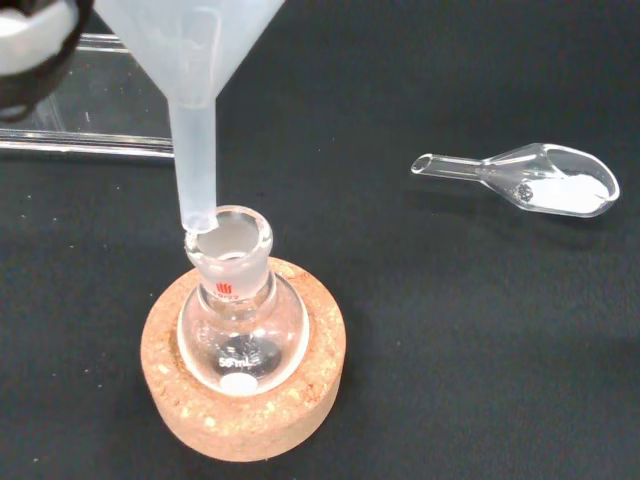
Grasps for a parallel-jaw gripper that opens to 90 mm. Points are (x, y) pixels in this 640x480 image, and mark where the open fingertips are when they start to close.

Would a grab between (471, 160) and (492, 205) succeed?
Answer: Yes

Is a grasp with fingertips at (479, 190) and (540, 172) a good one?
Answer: No

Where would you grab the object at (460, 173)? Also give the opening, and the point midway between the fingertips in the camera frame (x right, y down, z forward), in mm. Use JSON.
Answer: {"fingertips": [[500, 144], [515, 222]], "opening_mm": 59, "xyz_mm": [100, -32, 332]}

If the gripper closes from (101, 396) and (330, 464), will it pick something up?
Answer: Yes

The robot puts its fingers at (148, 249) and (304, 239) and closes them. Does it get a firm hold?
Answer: Yes

